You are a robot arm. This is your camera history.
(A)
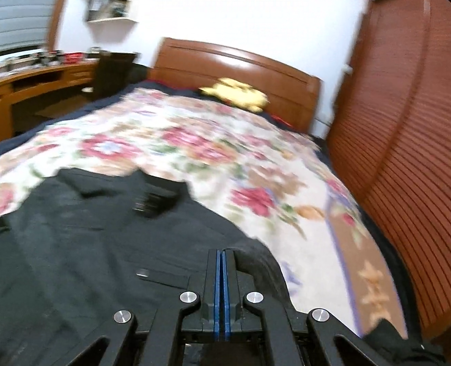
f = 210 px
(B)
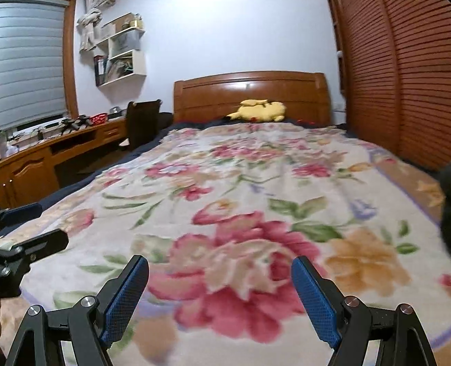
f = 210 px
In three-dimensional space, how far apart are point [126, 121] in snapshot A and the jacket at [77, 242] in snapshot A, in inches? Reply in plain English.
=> The straight-line distance between point [126, 121] in snapshot A and the jacket at [77, 242] in snapshot A is 25.6 inches.
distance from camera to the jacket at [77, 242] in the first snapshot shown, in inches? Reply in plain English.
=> From where the picture was taken, the jacket at [77, 242] in the first snapshot shown is about 10.5 inches away.
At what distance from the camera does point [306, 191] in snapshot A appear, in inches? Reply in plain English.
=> Relative to the camera, point [306, 191] in snapshot A sits at a depth of 24.7 inches.
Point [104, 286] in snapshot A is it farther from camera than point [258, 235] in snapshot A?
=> no
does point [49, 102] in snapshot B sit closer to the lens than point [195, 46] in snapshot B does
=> yes
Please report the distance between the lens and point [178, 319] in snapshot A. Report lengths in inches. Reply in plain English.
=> The picture puts point [178, 319] in snapshot A at a depth of 2.4 inches.
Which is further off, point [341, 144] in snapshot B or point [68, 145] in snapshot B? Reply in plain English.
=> Of point [341, 144] in snapshot B and point [68, 145] in snapshot B, the one farther from the camera is point [68, 145] in snapshot B.
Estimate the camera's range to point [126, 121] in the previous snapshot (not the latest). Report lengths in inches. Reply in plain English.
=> Looking through the camera, point [126, 121] in the previous snapshot (not the latest) is about 31.0 inches away.
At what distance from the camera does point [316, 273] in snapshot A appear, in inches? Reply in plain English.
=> Point [316, 273] in snapshot A appears at a camera distance of 14.4 inches.
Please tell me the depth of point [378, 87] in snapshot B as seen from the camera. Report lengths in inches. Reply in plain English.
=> The camera is separated from point [378, 87] in snapshot B by 33.2 inches.
